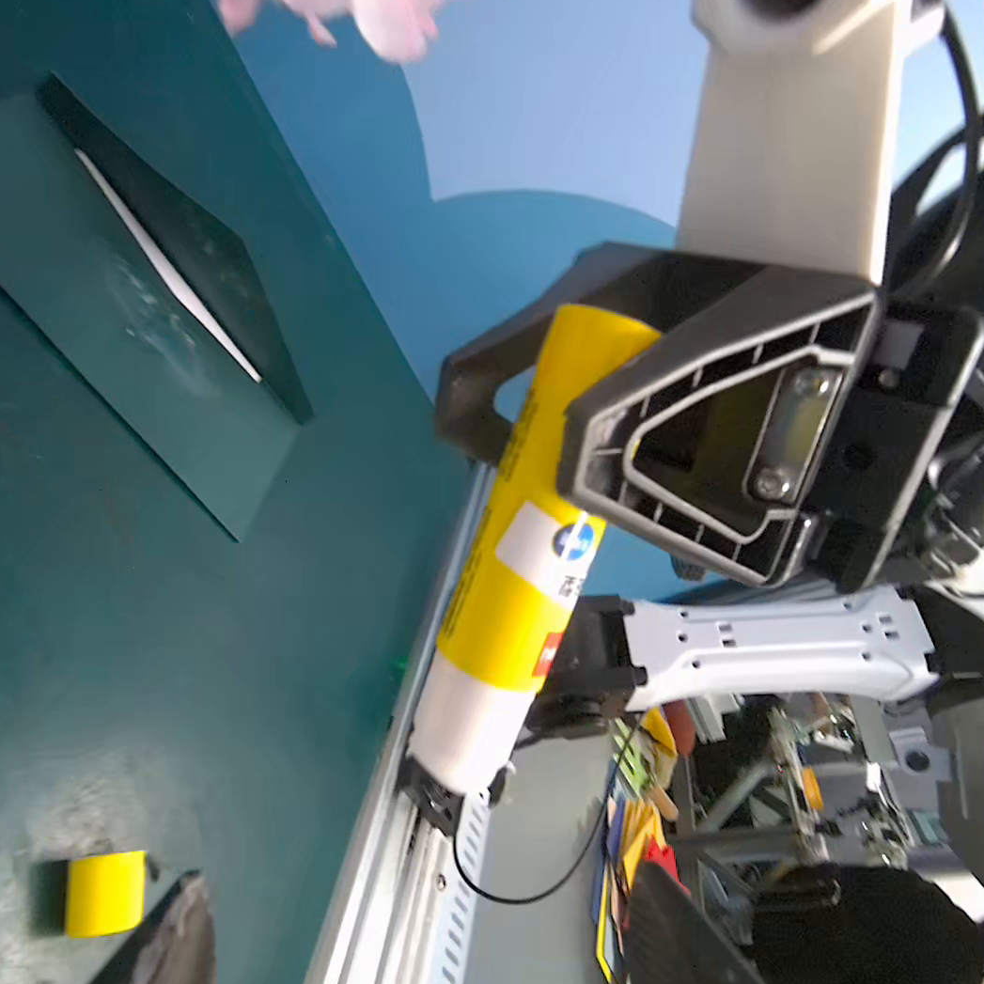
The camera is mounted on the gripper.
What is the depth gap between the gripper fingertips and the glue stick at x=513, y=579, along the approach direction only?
0.046 metres in the pointing direction.

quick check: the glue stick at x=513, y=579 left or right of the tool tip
Pretty sure it's right.

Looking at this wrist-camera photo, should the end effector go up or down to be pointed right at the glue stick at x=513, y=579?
Move the hand up.

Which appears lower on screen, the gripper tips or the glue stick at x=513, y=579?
The gripper tips are lower in the photo.

